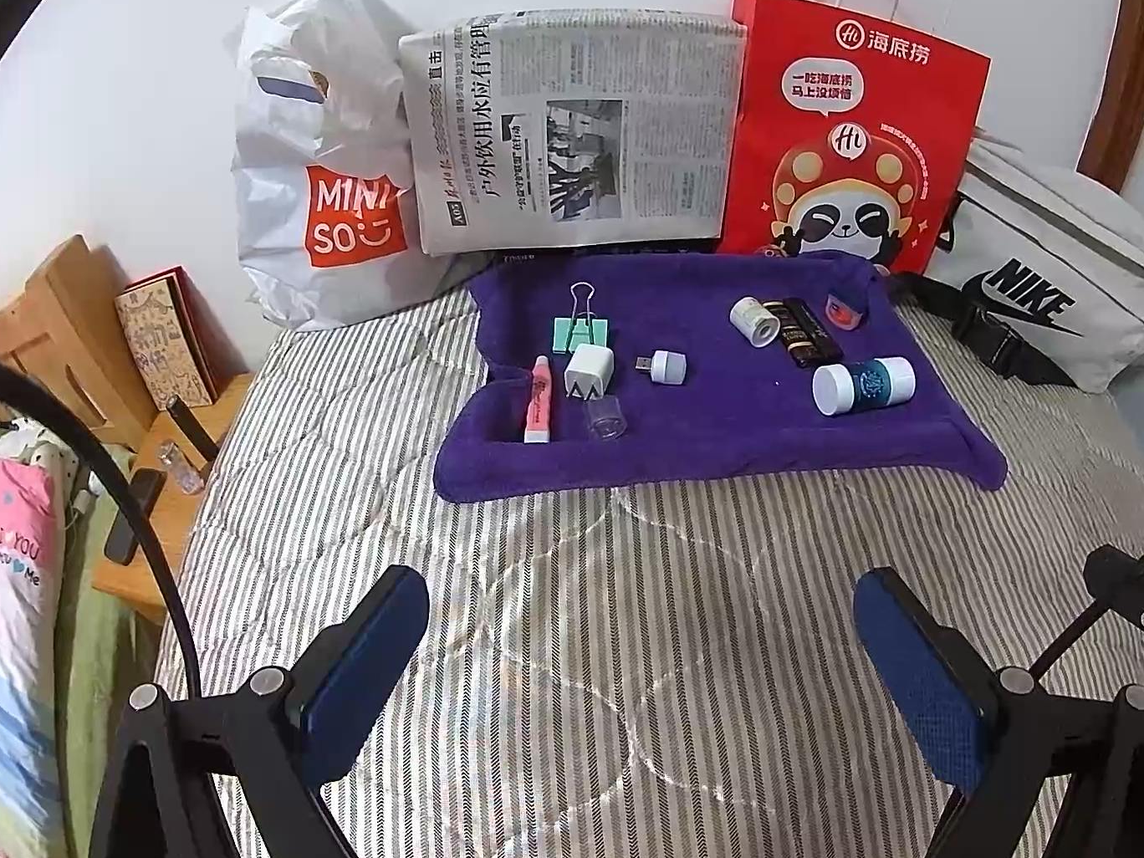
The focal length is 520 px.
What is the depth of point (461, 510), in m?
0.302
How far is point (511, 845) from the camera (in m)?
0.178
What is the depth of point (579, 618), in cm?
26.2
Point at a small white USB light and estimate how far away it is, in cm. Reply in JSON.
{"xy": [669, 365], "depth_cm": 35.9}
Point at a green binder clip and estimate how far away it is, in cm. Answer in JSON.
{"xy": [579, 331], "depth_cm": 38.3}
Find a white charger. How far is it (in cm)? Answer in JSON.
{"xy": [588, 375], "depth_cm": 34.2}
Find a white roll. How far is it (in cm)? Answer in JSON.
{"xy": [755, 321], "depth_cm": 38.4}
